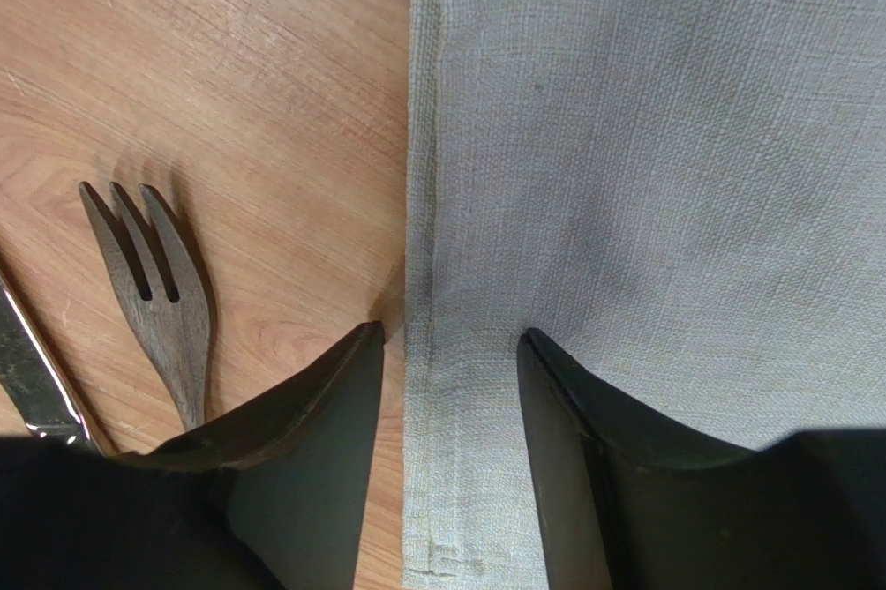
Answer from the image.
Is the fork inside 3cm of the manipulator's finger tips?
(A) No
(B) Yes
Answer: A
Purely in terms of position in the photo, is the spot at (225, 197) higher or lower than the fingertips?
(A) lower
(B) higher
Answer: B
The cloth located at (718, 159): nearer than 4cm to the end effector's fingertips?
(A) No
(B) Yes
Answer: A
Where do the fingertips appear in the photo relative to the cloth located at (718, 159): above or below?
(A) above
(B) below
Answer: B
